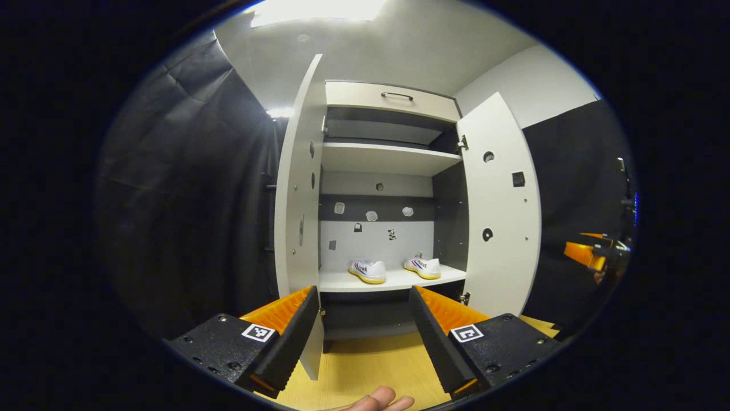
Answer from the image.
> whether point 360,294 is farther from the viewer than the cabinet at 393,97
Yes
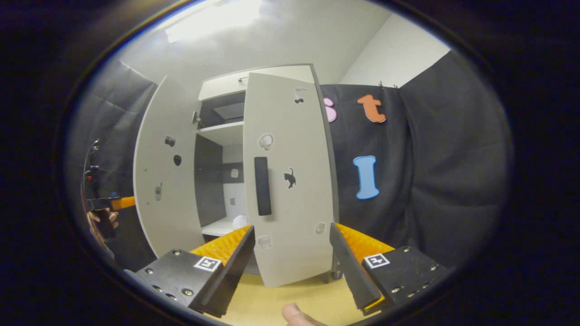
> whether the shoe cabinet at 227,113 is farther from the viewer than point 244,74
Yes
